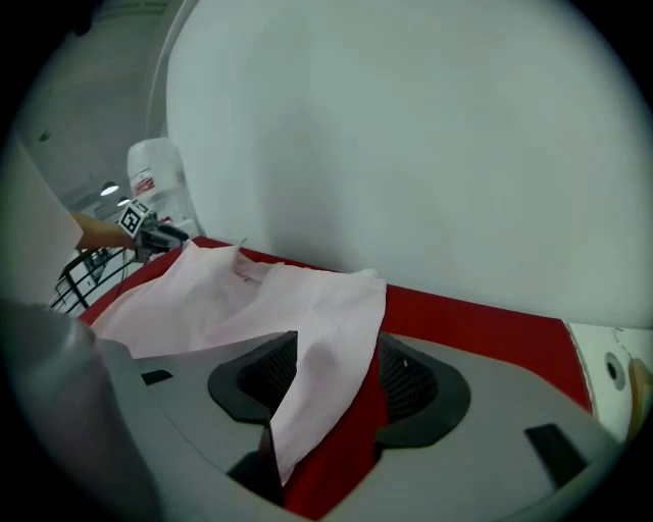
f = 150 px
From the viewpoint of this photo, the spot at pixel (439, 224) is 16.9cm away.
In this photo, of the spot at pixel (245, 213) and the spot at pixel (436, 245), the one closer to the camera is the spot at pixel (436, 245).
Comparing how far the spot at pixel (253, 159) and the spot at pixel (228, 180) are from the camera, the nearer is the spot at pixel (253, 159).
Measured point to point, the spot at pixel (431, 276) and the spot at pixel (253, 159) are 39.3cm apart.
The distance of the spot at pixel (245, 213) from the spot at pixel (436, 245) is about 42.6cm.
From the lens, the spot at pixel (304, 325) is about 16.5cm away.
